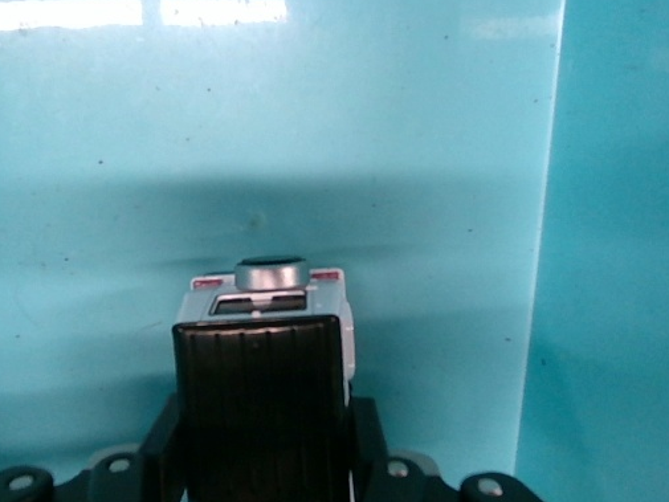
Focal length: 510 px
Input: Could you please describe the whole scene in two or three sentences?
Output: A whitish toy vehicle with red patches and a silver-rimmed round part sits near the black parts of a gripper at the bottom of the view. The smooth surfaces around it are turquoise, with small dark specks, soft shadows and bright reflections at the top left.
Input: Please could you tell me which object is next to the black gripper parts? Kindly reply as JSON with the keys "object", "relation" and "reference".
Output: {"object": "whitish toy vehicle", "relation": "next to", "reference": "black gripper parts"}
Input: Depth estimate for the point at pixel (x=553, y=249), please. (Unit: meters) Just the number.
Output: 0.194
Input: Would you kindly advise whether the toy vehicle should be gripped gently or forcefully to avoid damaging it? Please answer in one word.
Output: Gently
Input: Check: the point at (x=57, y=372) nearer than 0.097 m to camera?
Output: no
